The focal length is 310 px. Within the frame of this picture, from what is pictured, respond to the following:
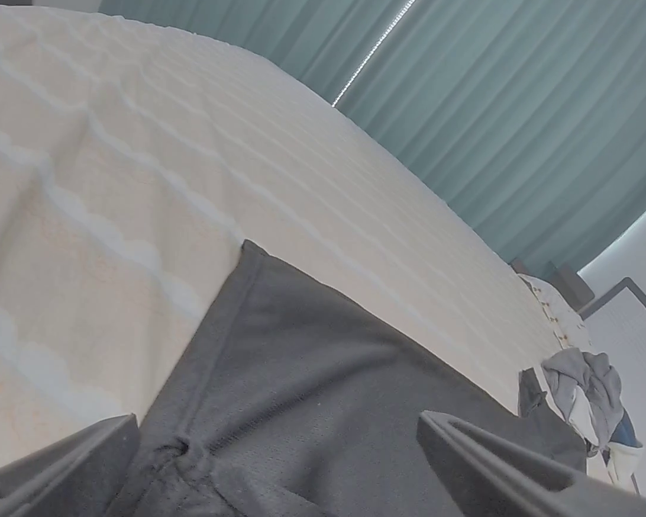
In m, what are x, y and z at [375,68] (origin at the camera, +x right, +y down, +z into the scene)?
(0.273, -0.911, 1.362)

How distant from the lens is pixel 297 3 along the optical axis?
126.3 cm

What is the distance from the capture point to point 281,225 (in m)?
0.265

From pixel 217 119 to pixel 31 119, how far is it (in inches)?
8.76

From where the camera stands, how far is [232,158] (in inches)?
11.60

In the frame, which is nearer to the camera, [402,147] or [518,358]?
[518,358]

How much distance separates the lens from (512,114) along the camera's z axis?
1338 mm

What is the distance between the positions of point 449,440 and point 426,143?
1604 mm

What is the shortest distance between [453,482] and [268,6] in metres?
1.823

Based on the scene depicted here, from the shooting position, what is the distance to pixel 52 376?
0.083 meters

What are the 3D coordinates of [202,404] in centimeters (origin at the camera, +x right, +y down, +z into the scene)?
(-5.0, 6.2, 11.5)

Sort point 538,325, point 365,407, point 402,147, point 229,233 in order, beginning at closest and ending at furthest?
1. point 365,407
2. point 229,233
3. point 538,325
4. point 402,147

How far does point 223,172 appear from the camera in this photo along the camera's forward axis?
26.4cm

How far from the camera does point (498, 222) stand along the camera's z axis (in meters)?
1.598

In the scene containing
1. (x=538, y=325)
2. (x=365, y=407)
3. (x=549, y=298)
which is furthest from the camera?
(x=549, y=298)

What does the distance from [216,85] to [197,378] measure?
18.82 inches

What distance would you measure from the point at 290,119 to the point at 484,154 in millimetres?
1273

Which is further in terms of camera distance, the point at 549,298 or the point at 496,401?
the point at 549,298

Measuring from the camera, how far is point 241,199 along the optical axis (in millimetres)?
252

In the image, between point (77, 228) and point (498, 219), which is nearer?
point (77, 228)

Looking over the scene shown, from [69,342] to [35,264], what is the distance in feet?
0.140

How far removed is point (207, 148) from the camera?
0.277 meters

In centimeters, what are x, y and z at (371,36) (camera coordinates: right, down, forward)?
(25.9, -105.1, 129.5)
